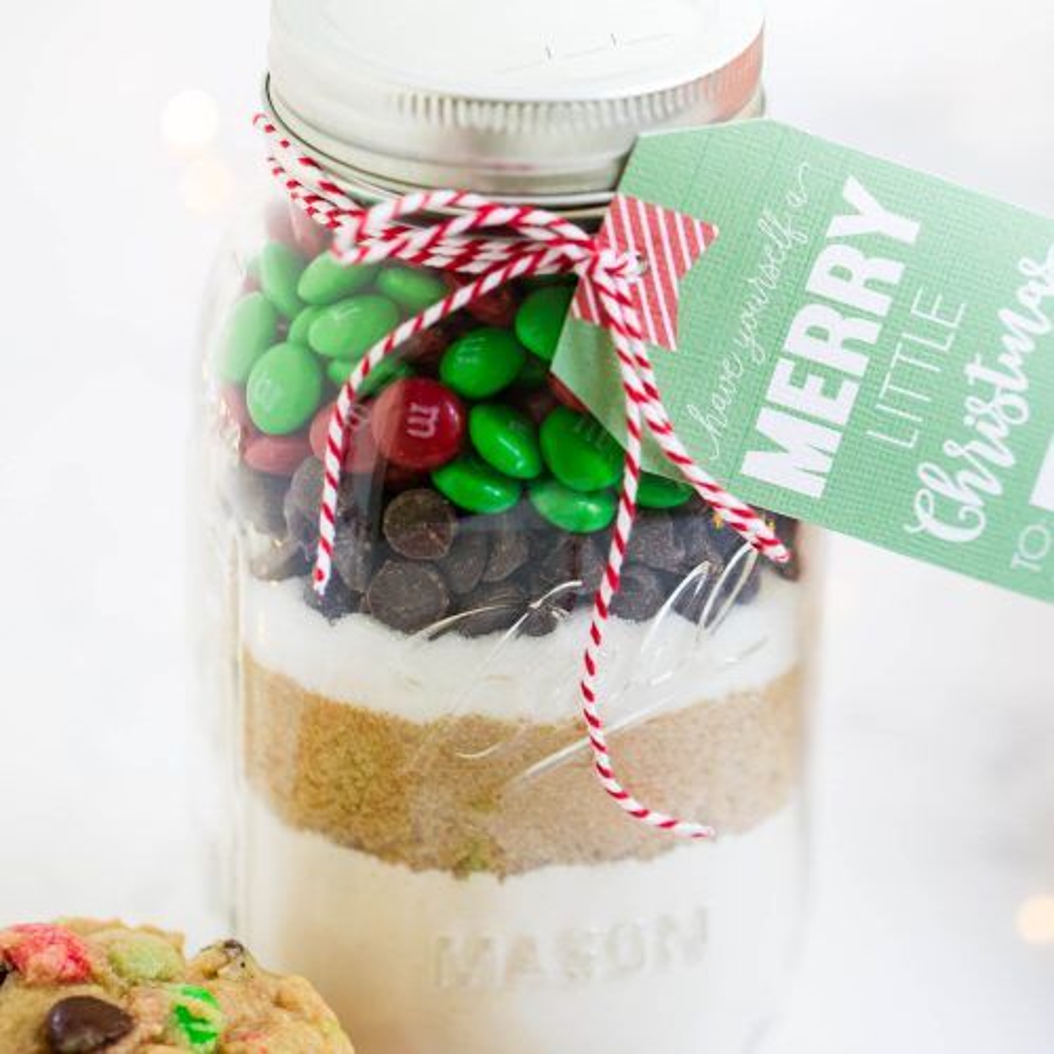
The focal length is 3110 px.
What's the z-distance of the point at 587,578 from the camera in m? Leave out the unit. 0.451
Compute the depth of the green m&m candy at pixel 353,327 in camera coordinates. Measure in m. Leave out the unit. 0.442
Checking: how far is the green m&m candy at pixel 353,327 from the point at 797,437 in m? Leave out the unit. 0.065
Please determine how far apart the point at 987,553 and the point at 707,865 are. Measure in m. Leave out the unit. 0.074
Find the distance between the point at 707,865 and the camera. Measure in m. Leave out the unit. 0.484
Quick one: depth of the point at 797,437 in m? Leave out the unit. 0.440
